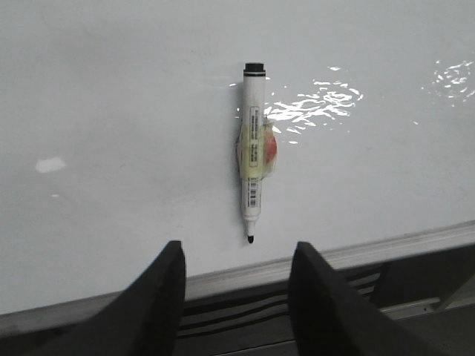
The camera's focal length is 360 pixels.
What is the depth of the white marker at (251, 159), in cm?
27.4
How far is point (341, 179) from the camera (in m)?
0.29
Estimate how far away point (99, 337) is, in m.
0.07
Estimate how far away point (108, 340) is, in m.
0.06
